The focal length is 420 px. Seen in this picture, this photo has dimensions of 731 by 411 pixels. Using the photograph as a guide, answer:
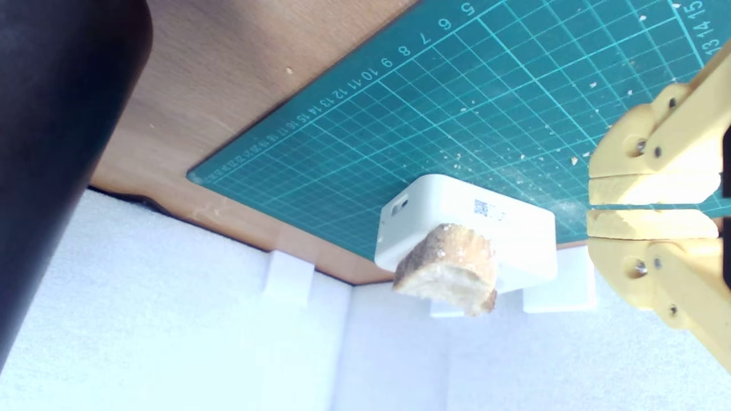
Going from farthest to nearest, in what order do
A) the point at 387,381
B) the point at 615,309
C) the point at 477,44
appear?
the point at 387,381 > the point at 615,309 > the point at 477,44

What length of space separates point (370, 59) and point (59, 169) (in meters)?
0.177

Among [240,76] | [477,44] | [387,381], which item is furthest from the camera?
[387,381]

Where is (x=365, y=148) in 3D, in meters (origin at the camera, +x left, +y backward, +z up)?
(-0.010, -0.349, 0.057)

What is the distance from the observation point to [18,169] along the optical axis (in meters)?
0.155

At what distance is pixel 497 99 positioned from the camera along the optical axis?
0.273 meters

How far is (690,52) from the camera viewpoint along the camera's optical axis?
217mm

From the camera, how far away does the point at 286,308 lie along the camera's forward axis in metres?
0.651

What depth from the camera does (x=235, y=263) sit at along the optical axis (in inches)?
24.22

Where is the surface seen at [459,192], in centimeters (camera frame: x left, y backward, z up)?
(-9.2, -36.3, 2.0)

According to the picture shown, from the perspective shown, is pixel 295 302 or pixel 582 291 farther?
pixel 295 302

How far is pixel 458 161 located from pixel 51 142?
27.2cm

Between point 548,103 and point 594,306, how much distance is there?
0.861ft

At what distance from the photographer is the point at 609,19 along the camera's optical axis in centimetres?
21.0

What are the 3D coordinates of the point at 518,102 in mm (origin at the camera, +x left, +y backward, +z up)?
(-106, -273, 73)

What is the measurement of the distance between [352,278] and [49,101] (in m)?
0.584

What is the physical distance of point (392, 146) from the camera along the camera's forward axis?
34.2 centimetres

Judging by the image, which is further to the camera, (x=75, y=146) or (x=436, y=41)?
(x=436, y=41)

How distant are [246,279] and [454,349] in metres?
0.308

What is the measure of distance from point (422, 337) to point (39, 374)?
1.488 ft

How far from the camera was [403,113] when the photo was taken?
0.302 m

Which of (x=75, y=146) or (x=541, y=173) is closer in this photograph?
(x=75, y=146)

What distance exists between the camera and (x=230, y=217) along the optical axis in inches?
21.80
